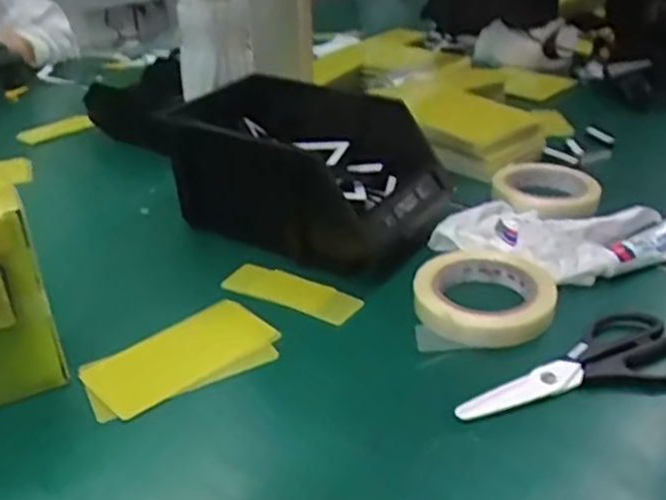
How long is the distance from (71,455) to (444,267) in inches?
12.61

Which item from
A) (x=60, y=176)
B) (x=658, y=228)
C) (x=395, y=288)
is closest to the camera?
(x=395, y=288)

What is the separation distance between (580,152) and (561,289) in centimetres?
40.3

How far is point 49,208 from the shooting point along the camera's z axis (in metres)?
1.04

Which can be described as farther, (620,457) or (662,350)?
(662,350)

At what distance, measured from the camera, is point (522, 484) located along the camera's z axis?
1.345 ft

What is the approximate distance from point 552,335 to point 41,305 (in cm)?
38.1

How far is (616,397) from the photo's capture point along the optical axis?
47.4 cm

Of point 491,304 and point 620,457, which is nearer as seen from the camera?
point 620,457

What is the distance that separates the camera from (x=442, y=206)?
673mm

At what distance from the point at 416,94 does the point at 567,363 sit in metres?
0.60

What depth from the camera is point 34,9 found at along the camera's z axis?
3.819 feet

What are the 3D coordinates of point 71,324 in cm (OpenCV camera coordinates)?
(-41.9, 11.9, 111.2)

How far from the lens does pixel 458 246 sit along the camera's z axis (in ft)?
2.08

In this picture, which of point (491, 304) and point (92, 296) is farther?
point (92, 296)

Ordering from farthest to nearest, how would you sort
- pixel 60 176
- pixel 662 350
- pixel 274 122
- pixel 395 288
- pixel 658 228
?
pixel 60 176, pixel 274 122, pixel 658 228, pixel 395 288, pixel 662 350

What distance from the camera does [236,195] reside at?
2.045 feet

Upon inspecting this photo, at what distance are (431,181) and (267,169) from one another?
0.547 feet

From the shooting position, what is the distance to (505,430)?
448 mm

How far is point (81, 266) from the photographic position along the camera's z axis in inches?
41.58

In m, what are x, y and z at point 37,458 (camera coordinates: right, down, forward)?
(-0.195, 0.138, 0.459)

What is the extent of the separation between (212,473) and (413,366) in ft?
0.53

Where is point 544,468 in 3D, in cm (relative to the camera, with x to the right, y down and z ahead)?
(12.8, 13.2, 41.5)
